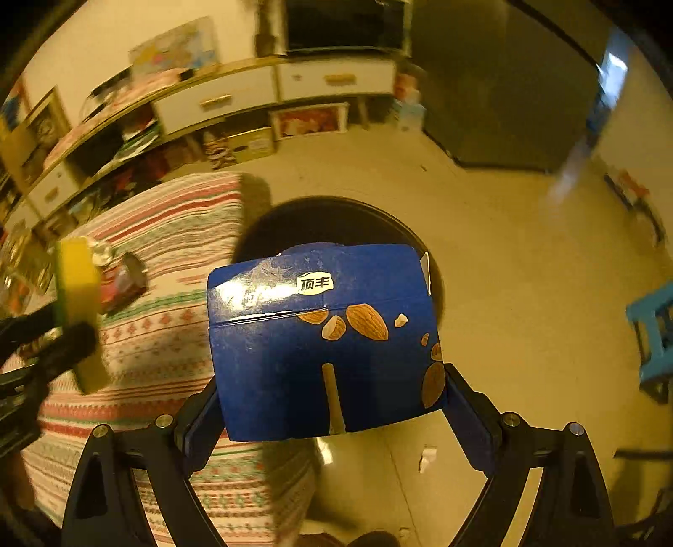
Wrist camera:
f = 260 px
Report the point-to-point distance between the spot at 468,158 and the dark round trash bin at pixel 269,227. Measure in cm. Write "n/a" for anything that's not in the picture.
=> 92.8 centimetres
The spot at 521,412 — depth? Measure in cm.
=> 45.1 centimetres
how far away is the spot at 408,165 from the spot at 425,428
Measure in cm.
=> 87.3 centimetres
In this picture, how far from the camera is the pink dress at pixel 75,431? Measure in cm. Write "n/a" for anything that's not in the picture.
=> n/a
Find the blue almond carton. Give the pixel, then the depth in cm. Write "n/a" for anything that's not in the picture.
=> 324,341, 9.1 centimetres
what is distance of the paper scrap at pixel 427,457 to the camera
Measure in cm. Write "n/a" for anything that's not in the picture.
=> 42.5 centimetres
